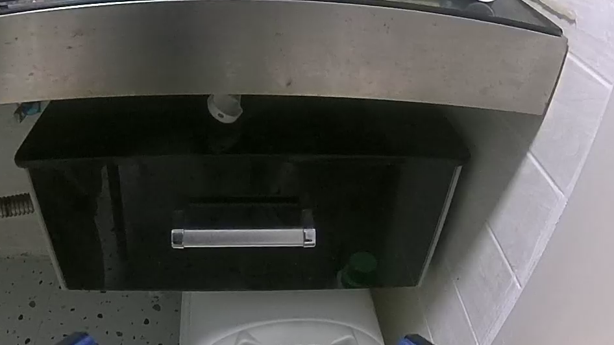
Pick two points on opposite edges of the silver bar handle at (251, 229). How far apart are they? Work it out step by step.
Actual span ≈ 14.2 cm
Endpoints: (171, 229), (315, 229)
Span in pixels = 315 − 171 = 144 px
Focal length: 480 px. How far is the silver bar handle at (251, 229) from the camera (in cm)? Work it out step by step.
Distance from the camera = focal length × actual span ÷ span in pixels = 480 × 14.2 ÷ 144 = 47.3 cm
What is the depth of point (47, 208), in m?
0.482
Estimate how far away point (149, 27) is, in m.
0.289
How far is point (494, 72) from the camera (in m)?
0.313
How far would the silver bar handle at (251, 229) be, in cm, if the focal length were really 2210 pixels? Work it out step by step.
Distance from the camera = focal length × actual span ÷ span in pixels = 2210 × 14.2 ÷ 144 = 217.9 cm
